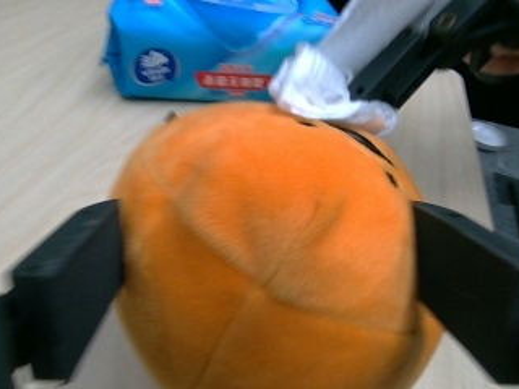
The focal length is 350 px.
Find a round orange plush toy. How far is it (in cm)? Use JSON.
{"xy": [268, 303], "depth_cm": 8.8}
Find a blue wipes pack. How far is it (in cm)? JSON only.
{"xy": [200, 51], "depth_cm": 26.5}
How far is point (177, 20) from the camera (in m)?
0.257
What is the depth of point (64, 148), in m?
0.246
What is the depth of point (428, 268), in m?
0.083
